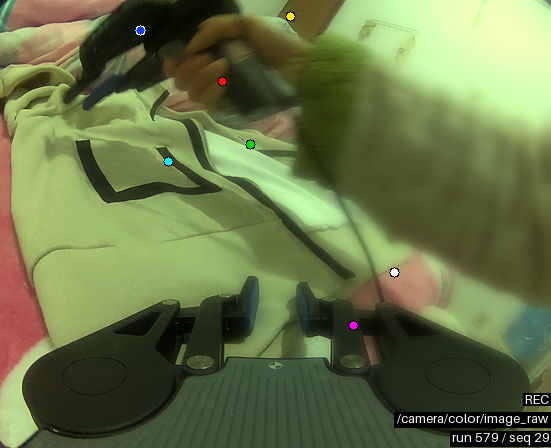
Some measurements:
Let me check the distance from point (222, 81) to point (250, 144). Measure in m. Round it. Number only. 0.34
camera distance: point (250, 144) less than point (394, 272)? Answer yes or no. No
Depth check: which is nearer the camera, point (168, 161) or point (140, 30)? point (140, 30)
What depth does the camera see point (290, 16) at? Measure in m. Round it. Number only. 1.98
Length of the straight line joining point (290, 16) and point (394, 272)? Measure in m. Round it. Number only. 2.78
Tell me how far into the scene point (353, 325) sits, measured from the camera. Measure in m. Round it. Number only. 0.08
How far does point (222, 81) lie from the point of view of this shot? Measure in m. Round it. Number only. 0.15
